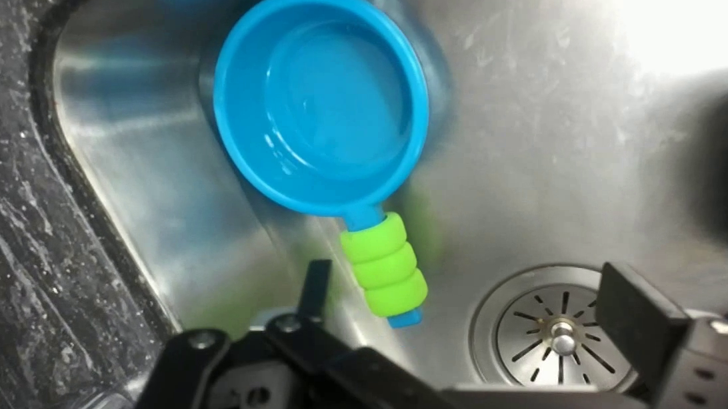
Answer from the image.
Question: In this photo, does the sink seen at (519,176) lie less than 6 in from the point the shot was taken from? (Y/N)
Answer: N.

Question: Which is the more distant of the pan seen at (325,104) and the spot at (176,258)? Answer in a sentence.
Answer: Between the spot at (176,258) and the pan seen at (325,104), the one that lies farther from the camera is the pan seen at (325,104).

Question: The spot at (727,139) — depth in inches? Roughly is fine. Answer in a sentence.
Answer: The camera's distance to the spot at (727,139) comes out to 10 in.

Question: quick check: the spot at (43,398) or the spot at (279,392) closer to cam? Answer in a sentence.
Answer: The spot at (43,398) and the spot at (279,392) differ in depth, and the closer of them is the spot at (279,392).

